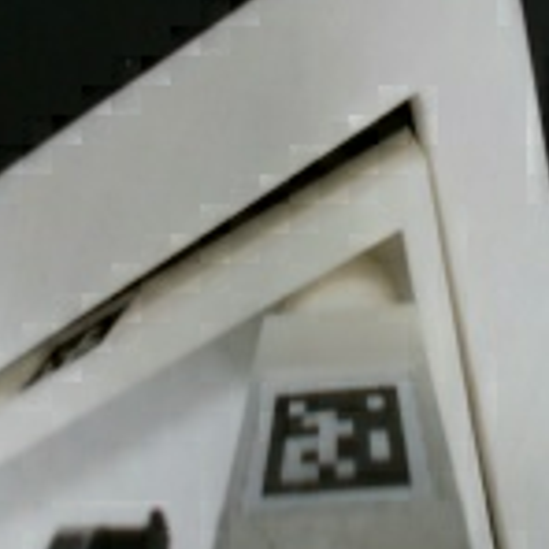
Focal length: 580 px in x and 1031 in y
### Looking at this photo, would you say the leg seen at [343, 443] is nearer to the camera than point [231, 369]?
yes

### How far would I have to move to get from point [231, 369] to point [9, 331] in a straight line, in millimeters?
49

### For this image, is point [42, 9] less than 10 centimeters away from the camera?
no

